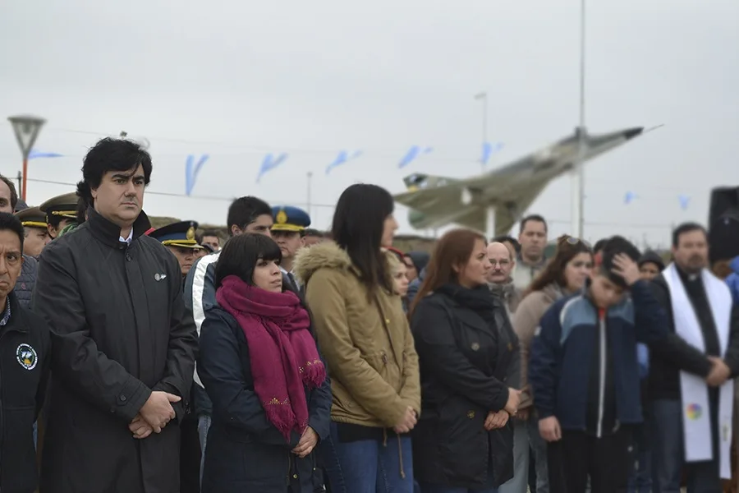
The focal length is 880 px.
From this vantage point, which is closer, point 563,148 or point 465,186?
point 563,148

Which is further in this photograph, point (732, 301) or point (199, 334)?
point (732, 301)

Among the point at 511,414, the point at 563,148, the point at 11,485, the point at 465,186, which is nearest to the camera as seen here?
the point at 11,485

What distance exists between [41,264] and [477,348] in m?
2.43

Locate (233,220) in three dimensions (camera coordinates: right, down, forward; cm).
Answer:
(-86, -16, 555)

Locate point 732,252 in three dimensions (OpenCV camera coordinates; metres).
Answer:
(2.65, 0.05, 6.44)

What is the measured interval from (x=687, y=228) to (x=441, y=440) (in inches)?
91.9

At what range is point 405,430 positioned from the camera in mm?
4543

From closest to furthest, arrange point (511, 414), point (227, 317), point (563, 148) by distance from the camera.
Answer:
point (227, 317)
point (511, 414)
point (563, 148)

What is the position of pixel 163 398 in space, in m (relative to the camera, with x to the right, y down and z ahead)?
(-0.85, 0.63, 3.65)

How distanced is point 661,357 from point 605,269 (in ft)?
2.67

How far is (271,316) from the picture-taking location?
419 cm

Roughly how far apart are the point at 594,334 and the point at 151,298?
2785 mm

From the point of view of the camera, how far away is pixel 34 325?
11.4ft

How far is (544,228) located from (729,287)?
156 centimetres

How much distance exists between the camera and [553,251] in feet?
20.9

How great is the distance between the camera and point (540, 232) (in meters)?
7.03

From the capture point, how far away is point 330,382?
14.5 feet

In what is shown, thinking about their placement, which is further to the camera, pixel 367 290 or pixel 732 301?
pixel 732 301

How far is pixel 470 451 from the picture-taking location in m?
4.84

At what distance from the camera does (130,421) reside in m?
3.62

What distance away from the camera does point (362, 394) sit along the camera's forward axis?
444 centimetres

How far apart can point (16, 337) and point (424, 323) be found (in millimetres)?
2343
